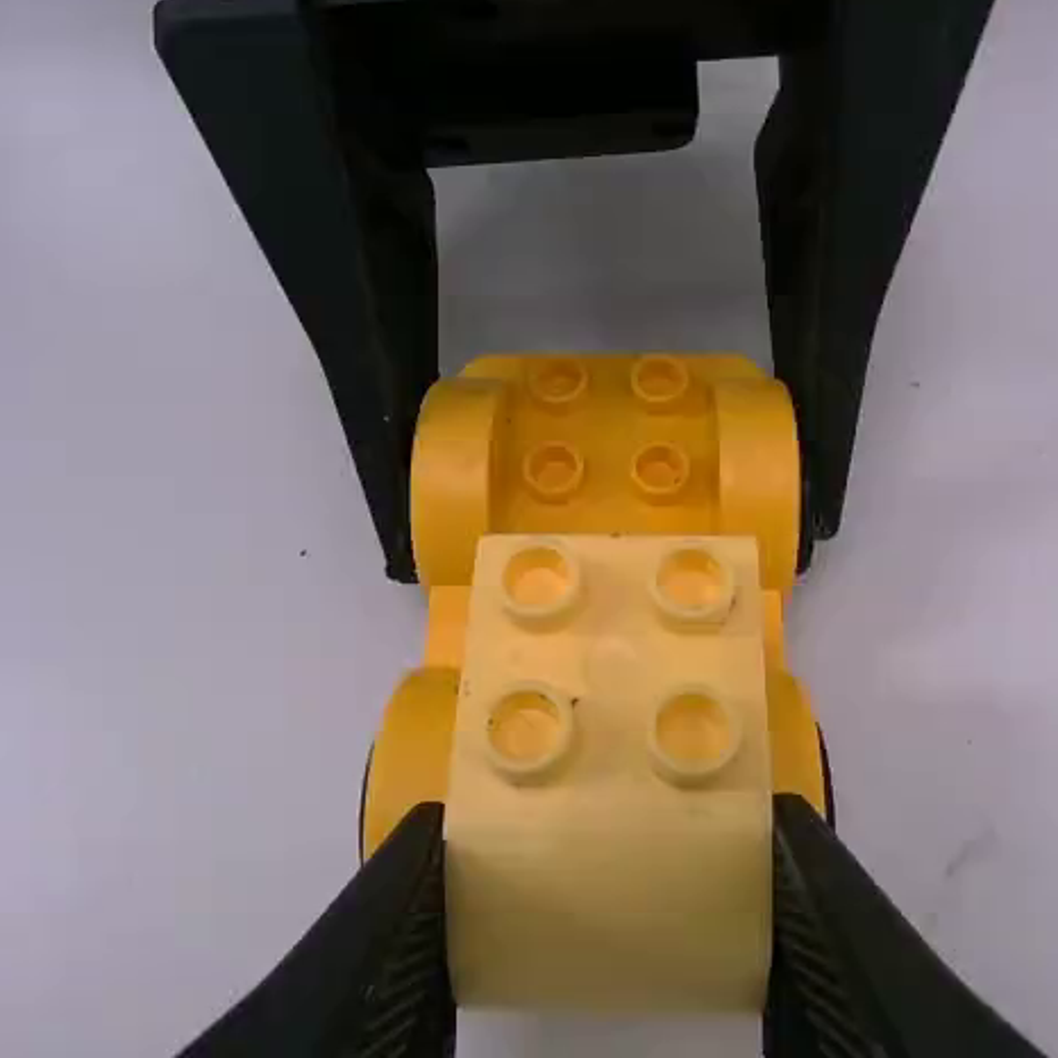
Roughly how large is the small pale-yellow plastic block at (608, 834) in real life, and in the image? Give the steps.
Actual size ≈ 4.8 cm
Edges: (608, 536), (608, 1009)
Size in the image = 1009 − 536 = 473 px
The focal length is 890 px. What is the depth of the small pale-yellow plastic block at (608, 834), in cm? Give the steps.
Depth = focal length × actual size ÷ size in the image = 890 × 4.8 ÷ 473 = 9.0 cm
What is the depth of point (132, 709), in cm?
14.6
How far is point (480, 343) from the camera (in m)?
0.17
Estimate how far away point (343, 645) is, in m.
0.15
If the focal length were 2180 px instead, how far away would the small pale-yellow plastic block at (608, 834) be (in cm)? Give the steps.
Depth = focal length × actual size ÷ size in the image = 2180 × 4.8 ÷ 473 = 22.1 cm
